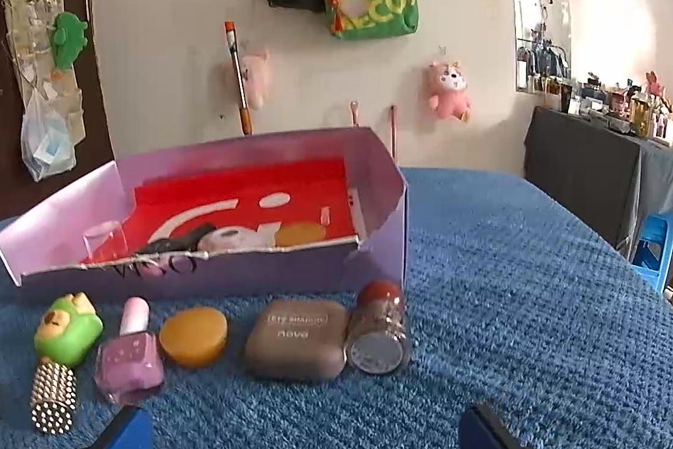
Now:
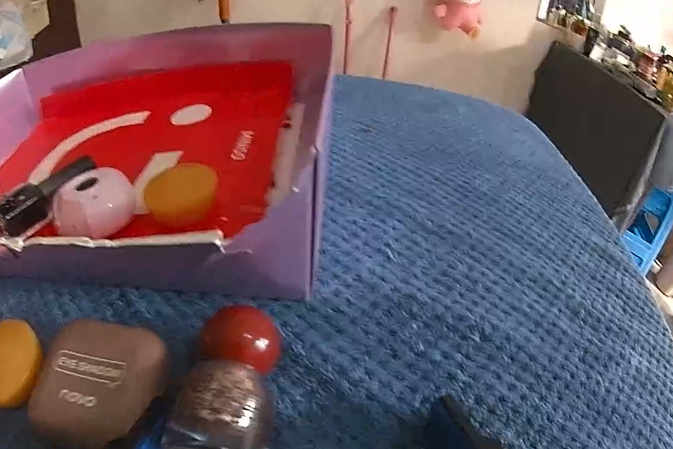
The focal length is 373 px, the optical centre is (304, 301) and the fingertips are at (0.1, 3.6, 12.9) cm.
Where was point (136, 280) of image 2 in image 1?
[284, 287]
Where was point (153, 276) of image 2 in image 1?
[303, 279]
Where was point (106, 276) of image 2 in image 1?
[261, 287]
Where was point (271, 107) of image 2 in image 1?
[335, 191]
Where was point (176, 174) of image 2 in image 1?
[294, 227]
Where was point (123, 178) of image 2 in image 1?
[252, 231]
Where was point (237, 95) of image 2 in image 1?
[306, 185]
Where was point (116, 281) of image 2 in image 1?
[269, 290]
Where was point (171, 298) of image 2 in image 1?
[313, 296]
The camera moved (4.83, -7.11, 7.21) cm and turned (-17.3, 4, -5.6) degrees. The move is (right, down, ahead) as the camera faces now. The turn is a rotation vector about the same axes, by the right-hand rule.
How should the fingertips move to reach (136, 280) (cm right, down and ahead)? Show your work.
In image 1: (284, 287)
Lens distortion: too large to triangulate
Estimated depth ≈ 14.1 cm
Right of the camera ≈ -6.9 cm
Down from the camera ≈ -0.9 cm
Offset = (right, down, depth) − fingertips = (-6.9, -0.9, 14.1) − (0.1, 3.6, 12.9) = (-7.0, -4.5, 1.2) cm
Is that point where the fingertips would close? no
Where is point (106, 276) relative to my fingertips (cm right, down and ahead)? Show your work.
In image 1: (261, 287)
Lens distortion: too large to triangulate
Estimated depth ≈ 14.0 cm
Right of the camera ≈ -8.3 cm
Down from the camera ≈ -1.1 cm
Offset = (right, down, depth) − fingertips = (-8.3, -1.1, 14.0) − (0.1, 3.6, 12.9) = (-8.4, -4.7, 1.1) cm
Is that point where the fingertips would close? no
